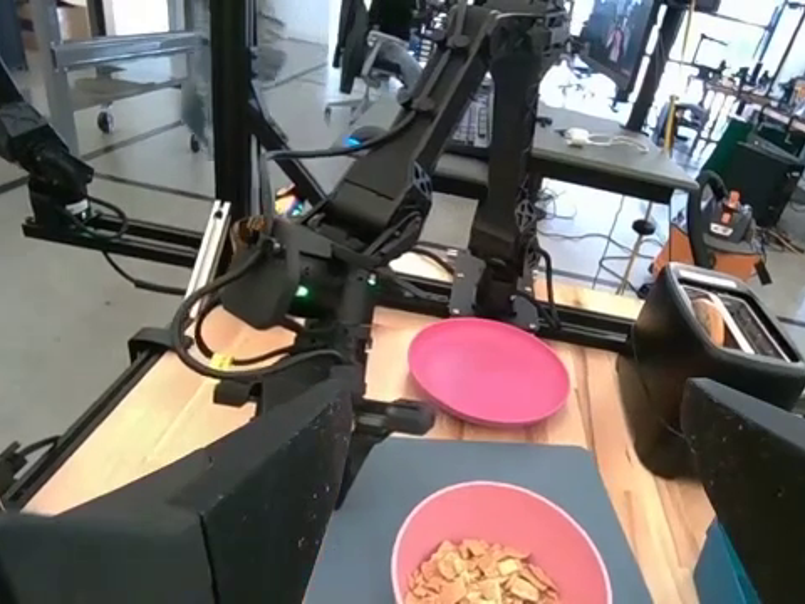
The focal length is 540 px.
> Estimate the distance from the fingertips to the pink bowl at 497,512.
34.7 centimetres
